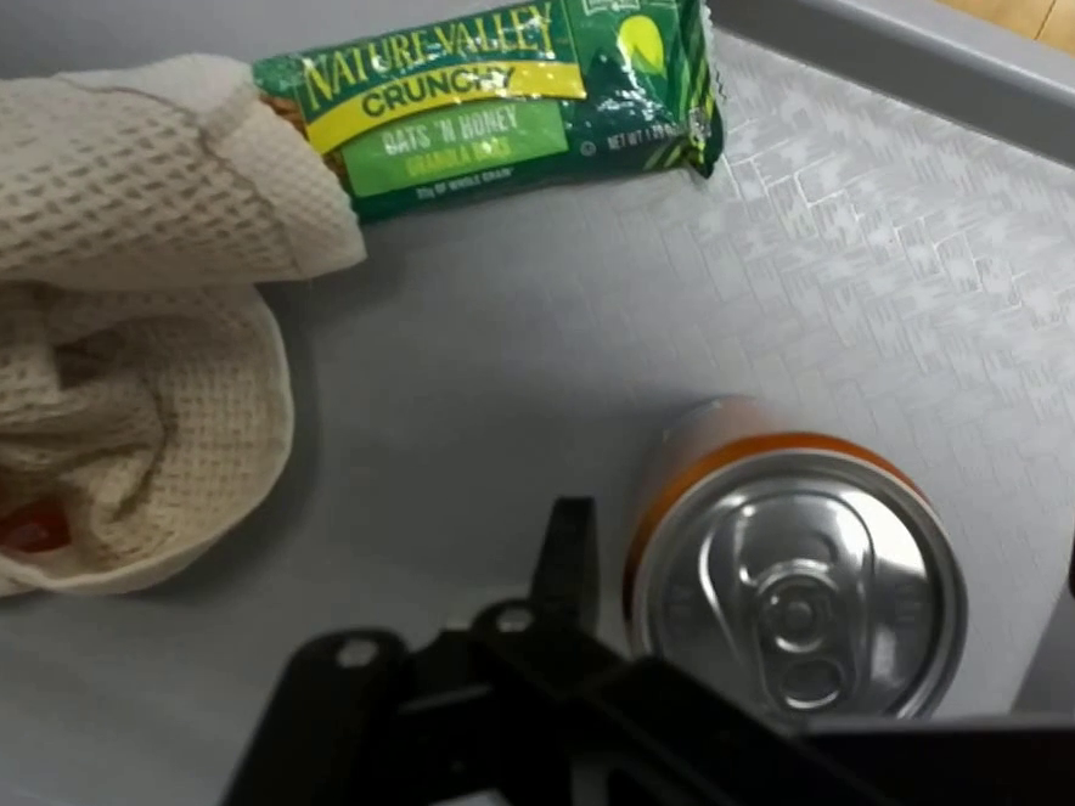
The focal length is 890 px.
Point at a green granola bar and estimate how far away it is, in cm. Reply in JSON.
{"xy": [523, 95], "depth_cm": 21.1}
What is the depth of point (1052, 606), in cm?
24.8
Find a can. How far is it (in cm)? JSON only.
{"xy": [793, 581], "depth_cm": 14.0}
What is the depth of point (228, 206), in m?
0.189
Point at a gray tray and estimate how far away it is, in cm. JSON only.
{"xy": [907, 281], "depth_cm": 23.8}
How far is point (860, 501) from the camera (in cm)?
14.0
